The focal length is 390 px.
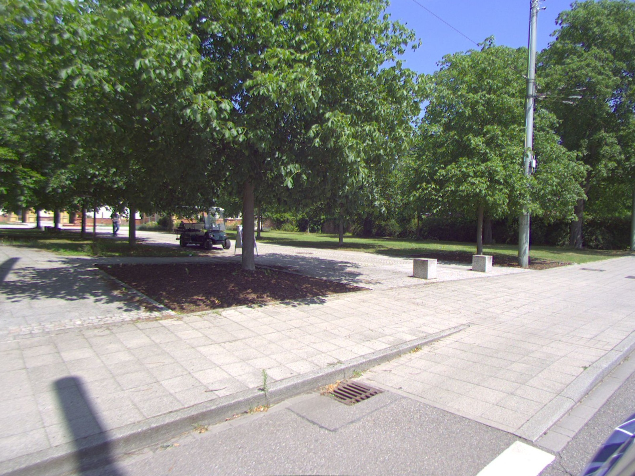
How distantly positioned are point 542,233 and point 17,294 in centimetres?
3294

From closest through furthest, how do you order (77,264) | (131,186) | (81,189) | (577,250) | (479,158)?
(131,186) → (77,264) → (81,189) → (479,158) → (577,250)

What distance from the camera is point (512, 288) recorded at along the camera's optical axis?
9.26 m

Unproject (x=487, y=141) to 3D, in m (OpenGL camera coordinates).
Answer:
(6.80, 3.70, -15.85)

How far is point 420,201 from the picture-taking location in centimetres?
1639

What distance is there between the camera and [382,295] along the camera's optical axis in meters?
7.66

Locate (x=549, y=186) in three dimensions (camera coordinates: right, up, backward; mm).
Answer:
(9658, 2077, -16543)

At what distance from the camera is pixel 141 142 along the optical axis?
9.20m

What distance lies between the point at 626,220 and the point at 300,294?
2987cm

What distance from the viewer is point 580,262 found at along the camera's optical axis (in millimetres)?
16373

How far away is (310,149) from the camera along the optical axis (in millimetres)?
7456

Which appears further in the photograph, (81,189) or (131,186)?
(81,189)

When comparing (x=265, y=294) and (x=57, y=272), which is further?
(x=57, y=272)

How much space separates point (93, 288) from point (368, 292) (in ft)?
16.5

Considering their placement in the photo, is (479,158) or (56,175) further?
(479,158)

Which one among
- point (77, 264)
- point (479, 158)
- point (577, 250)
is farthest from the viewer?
point (577, 250)

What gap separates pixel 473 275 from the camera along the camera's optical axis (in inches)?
438

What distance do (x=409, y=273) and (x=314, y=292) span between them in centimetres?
427

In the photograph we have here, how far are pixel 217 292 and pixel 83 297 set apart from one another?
6.90 feet

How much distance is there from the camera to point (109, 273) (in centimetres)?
832

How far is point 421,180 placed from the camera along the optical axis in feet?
58.7

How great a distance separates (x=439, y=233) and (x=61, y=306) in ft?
114

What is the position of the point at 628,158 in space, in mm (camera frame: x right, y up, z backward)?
(18843, 4618, -24146)
